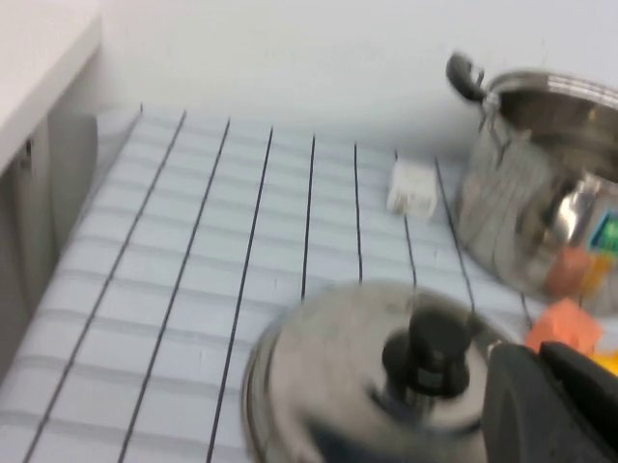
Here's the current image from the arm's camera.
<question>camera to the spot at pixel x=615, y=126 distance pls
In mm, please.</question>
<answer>605 millimeters</answer>
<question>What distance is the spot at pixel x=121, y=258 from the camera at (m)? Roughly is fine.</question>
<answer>0.45 meters</answer>
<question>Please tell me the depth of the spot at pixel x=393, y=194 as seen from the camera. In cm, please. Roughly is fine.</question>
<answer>57 centimeters</answer>
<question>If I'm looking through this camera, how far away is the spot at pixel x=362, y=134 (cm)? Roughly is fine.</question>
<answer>70 centimeters</answer>
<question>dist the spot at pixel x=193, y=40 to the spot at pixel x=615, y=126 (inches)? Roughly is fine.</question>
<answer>18 inches</answer>
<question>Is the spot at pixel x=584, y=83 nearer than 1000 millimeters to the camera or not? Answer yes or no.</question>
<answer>Yes</answer>
